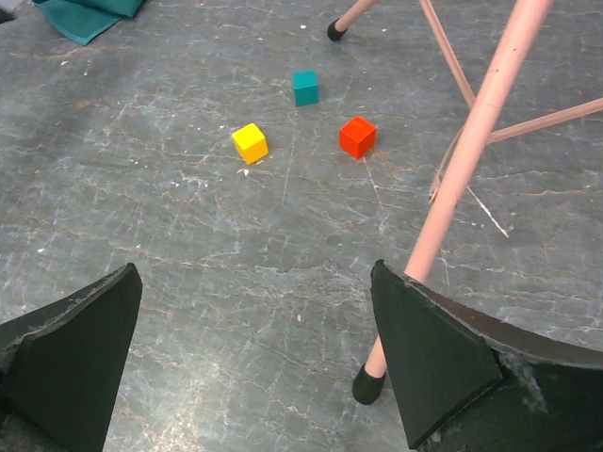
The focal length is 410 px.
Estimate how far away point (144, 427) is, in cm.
31.2
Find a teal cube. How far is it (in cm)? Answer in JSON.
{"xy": [303, 79], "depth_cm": 42.5}
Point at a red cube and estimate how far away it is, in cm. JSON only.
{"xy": [356, 134], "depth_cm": 38.1}
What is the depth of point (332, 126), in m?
0.422
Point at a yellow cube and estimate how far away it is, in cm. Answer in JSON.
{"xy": [248, 137], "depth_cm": 40.1}
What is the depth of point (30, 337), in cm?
8.2
